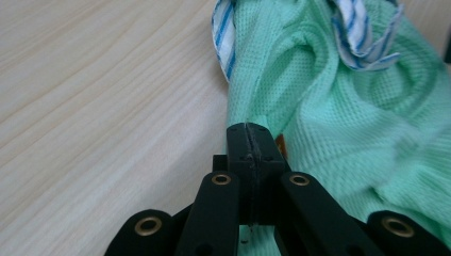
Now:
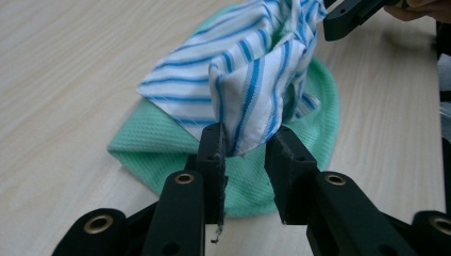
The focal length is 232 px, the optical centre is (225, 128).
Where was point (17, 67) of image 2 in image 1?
[119, 93]
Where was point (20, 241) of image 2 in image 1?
out of view
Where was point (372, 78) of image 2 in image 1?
out of view
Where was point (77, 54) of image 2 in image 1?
[182, 79]
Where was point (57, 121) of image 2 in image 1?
[165, 174]
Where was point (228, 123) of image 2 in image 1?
moved
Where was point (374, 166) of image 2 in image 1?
out of view
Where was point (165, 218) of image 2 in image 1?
on the gripper
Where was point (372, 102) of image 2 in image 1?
out of view
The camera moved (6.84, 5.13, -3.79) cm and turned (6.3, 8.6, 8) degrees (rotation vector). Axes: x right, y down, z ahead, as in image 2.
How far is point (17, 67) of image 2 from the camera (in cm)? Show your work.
Match in image 1: (119, 93)
Lens distortion: small
Corrected for the turn = (119, 93) rotated by (-6.3, -8.6, -8) degrees = (72, 136)
Shift in y = 136 − 67 = 69 px
Pixels from centre = 136 − 128 = 8 px
Depth = (focal length × move down − pixels from centre × move ahead) ÷ shift = (232 × 5.13 − 8 × (-3.79)) ÷ 69 = (1190.16 − (-30.32)) ÷ 69 = 1220.48 ÷ 69 = 17.7 cm
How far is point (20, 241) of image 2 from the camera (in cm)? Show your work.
Match in image 1: out of view, so can't triangulate
Depth ≈ 12.3 cm
